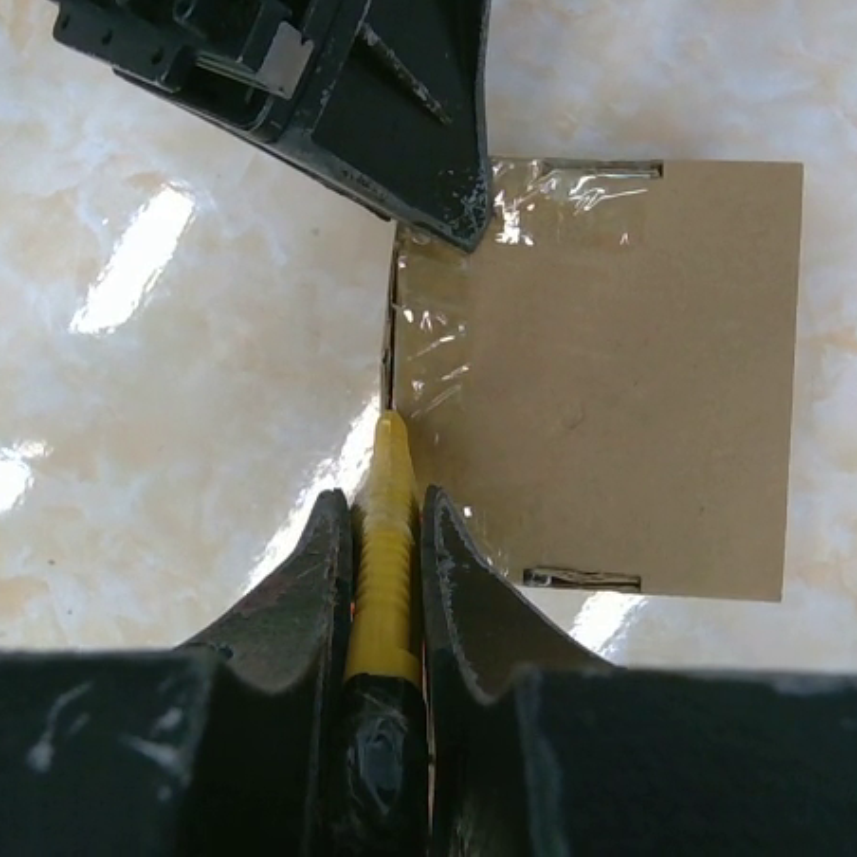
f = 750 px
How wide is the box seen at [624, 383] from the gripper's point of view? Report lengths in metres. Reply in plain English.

Width-wise, the box seen at [624, 383] comes in at 0.102 metres.

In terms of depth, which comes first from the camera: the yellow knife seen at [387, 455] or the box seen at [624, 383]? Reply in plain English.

Depth-wise, of the yellow knife seen at [387, 455] and the box seen at [624, 383], the nearer is the yellow knife.

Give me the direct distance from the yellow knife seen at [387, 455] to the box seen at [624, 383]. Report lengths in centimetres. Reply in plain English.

The estimated distance from the box seen at [624, 383] to the yellow knife seen at [387, 455] is 7.0 centimetres.

